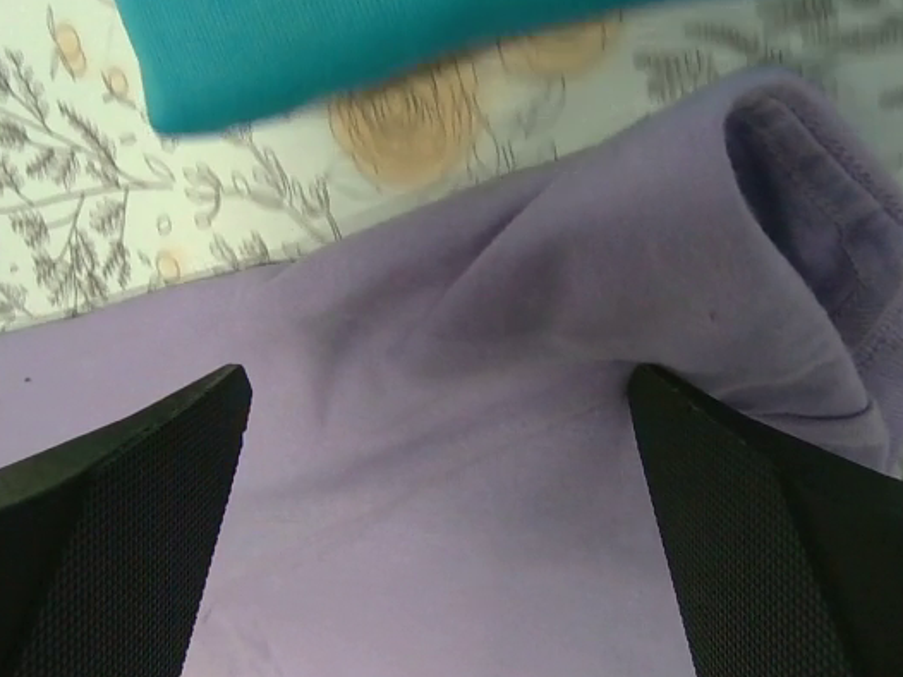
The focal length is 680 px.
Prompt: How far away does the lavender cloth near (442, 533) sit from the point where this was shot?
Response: 189 mm or so.

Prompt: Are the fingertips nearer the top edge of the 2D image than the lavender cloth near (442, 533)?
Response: Yes.

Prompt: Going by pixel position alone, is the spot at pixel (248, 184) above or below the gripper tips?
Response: The spot at pixel (248, 184) appears above the gripper tips in the picture.

